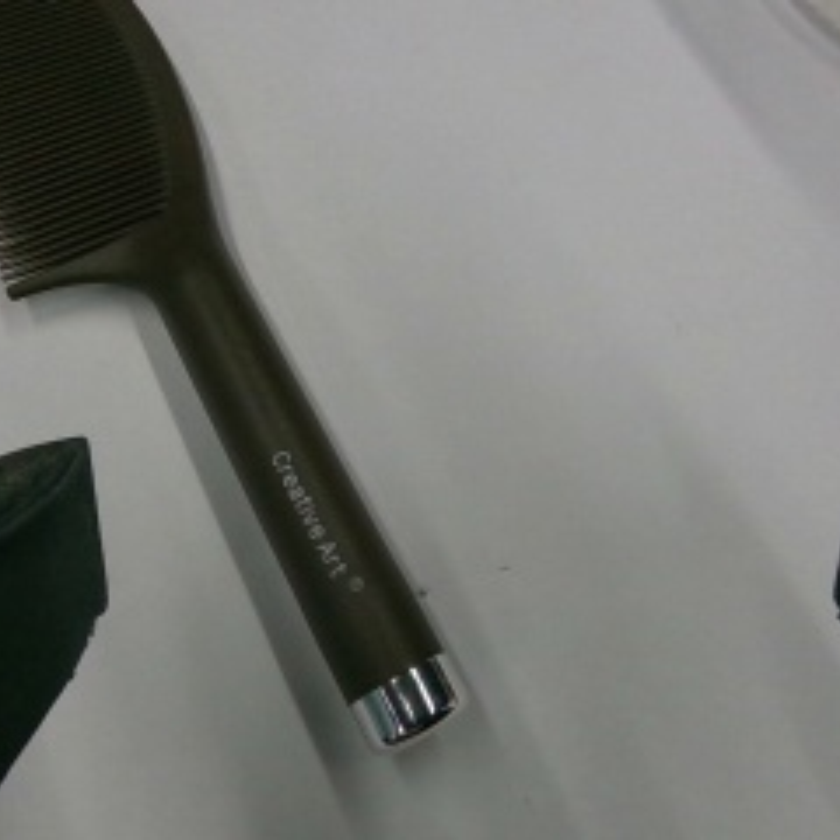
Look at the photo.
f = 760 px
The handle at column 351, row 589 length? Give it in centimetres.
10.0
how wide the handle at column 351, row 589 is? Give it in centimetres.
1.7
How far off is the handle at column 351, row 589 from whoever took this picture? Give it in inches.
5.1
